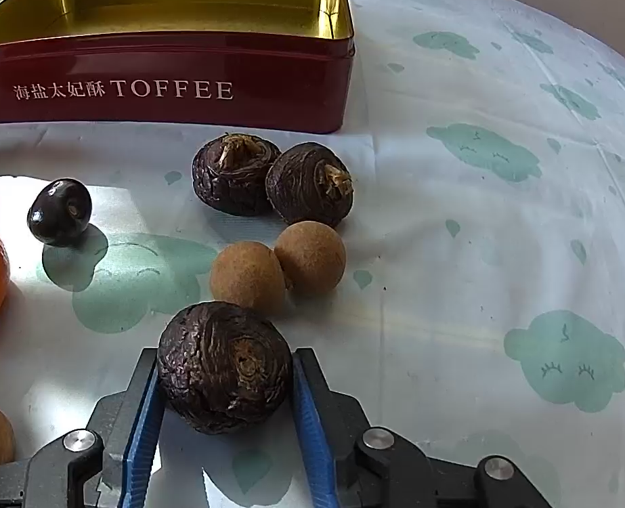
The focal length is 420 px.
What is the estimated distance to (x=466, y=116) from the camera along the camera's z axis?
0.235m

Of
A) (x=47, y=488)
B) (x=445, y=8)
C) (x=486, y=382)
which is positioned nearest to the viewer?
(x=47, y=488)

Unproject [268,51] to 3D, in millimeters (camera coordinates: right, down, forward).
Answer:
(-16, -86, 163)

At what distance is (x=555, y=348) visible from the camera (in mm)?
148

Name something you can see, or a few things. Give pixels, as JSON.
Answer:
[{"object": "water chestnut", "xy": [224, 366]}]

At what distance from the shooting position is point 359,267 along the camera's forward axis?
157 millimetres

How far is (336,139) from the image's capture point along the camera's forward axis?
0.201 metres

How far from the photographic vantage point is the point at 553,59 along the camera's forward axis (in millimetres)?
344

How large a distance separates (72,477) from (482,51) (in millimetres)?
383

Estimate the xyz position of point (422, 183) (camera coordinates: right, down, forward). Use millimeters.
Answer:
(52, -32, 190)

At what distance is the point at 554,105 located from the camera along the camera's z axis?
275 millimetres

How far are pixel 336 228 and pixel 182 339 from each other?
8.4 centimetres

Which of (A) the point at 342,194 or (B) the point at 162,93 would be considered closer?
(A) the point at 342,194

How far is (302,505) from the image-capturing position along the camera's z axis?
10.5 centimetres

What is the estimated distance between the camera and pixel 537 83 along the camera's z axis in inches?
11.54

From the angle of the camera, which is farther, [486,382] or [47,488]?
[486,382]

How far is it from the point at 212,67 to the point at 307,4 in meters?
0.179

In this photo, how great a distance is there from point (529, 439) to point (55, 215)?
7.49 inches
